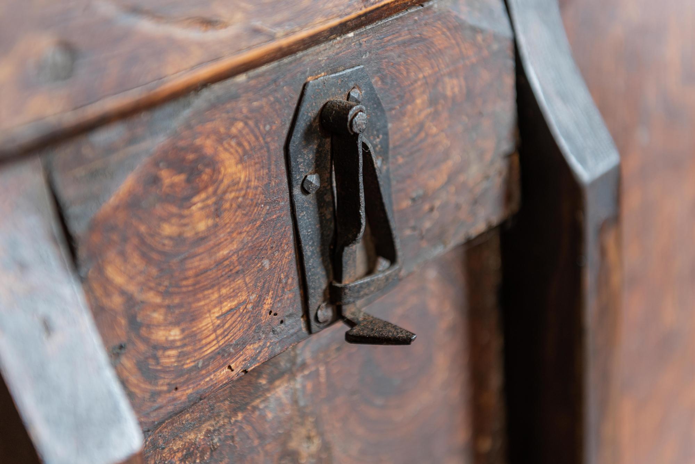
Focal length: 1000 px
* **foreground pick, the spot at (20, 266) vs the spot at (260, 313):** spot at (20, 266)
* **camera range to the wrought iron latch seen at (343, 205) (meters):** 0.45
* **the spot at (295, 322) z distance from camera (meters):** 0.46
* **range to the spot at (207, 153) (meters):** 0.40
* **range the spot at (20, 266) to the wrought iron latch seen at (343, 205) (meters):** 0.15
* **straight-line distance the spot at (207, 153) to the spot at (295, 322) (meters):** 0.10
